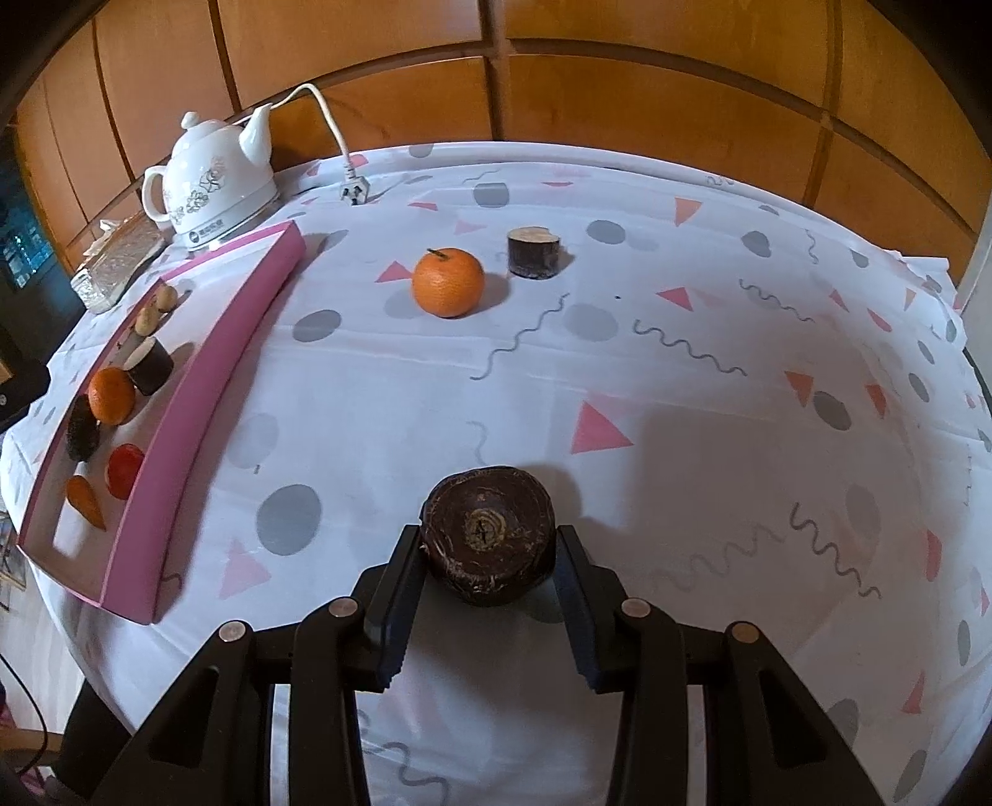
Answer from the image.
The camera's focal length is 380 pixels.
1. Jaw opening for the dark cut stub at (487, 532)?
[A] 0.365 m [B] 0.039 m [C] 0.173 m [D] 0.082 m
[B]
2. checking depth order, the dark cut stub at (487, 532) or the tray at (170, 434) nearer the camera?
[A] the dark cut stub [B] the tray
[A]
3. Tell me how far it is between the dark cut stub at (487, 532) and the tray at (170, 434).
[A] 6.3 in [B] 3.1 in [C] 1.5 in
[A]
